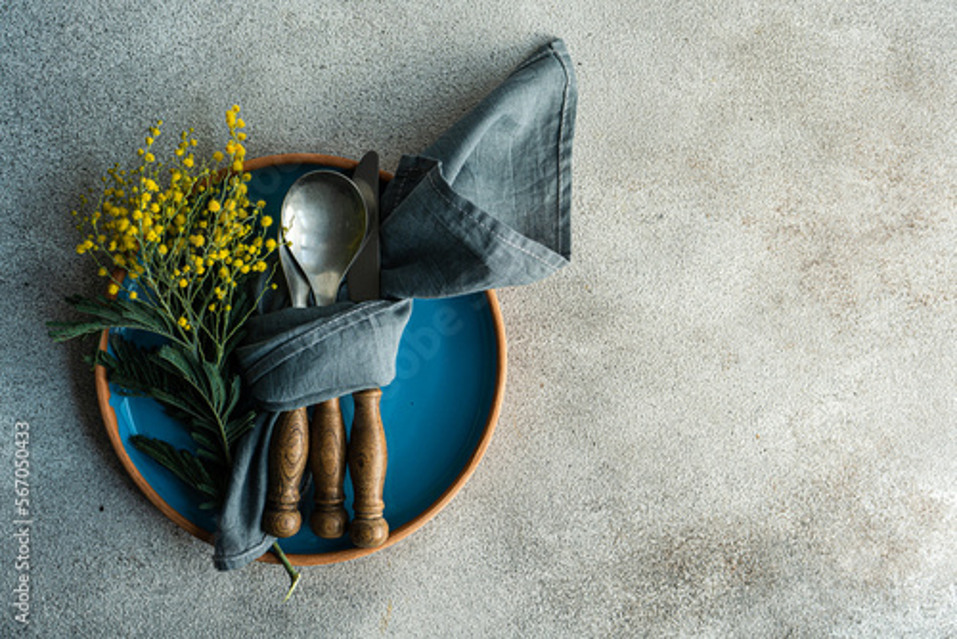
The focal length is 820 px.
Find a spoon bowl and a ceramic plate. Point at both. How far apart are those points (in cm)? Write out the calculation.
Spoon bowl: pixel (324, 228), depth ~ 49.3 cm
Ceramic plate: pixel (410, 408), depth ~ 52.2 cm
Offset in the image plane ~ 12.2 cm
Depth offset = 52.2 - 49.3 = 2.9 cm
Distance = sqrt(offset in the image plane**2 + depth offset**2) = sqrt(12.2**2 + 2.9**2) = 12.5 cm
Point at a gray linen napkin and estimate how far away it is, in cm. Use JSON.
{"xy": [425, 255], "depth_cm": 49.1}
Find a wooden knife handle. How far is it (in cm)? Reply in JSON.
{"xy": [368, 471], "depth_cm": 47.3}
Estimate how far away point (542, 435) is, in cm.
55.4
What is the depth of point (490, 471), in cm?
55.2
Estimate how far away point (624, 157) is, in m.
0.56
